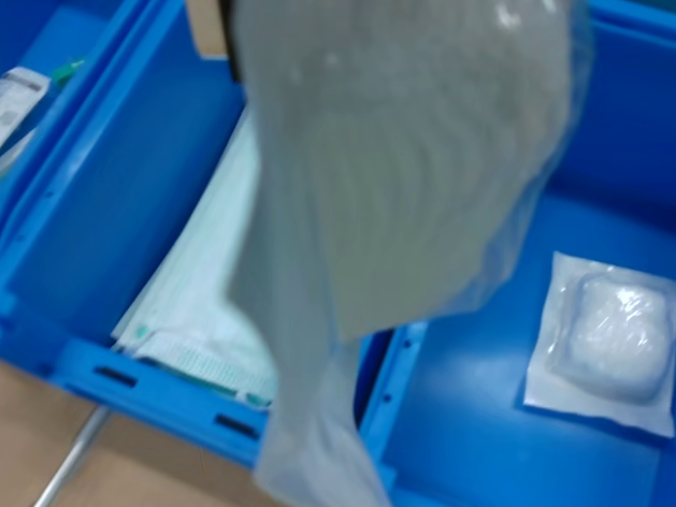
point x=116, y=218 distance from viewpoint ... 32.0cm
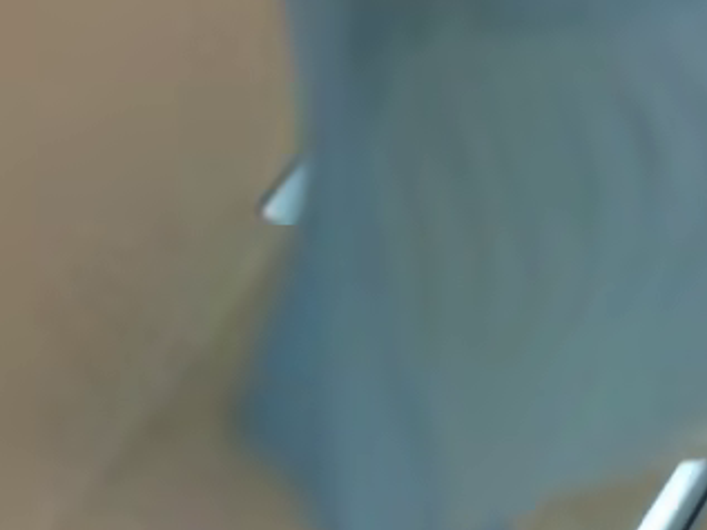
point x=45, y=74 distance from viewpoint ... 25.8cm
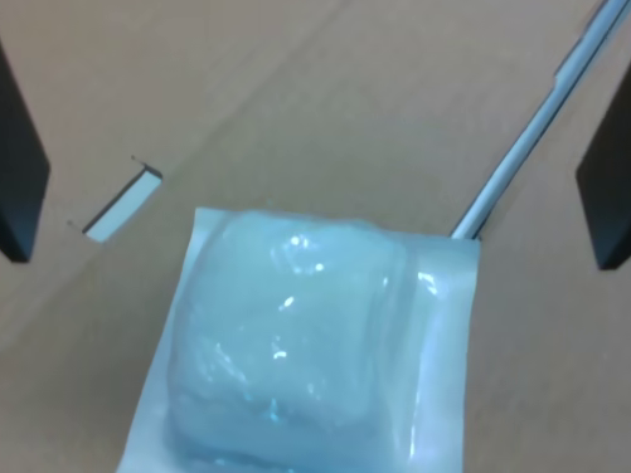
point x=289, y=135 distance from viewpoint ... 22.8cm
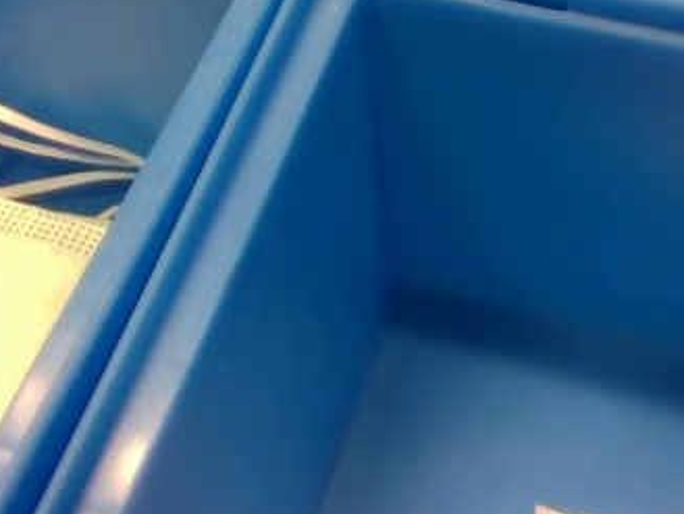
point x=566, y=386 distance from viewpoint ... 32.2cm
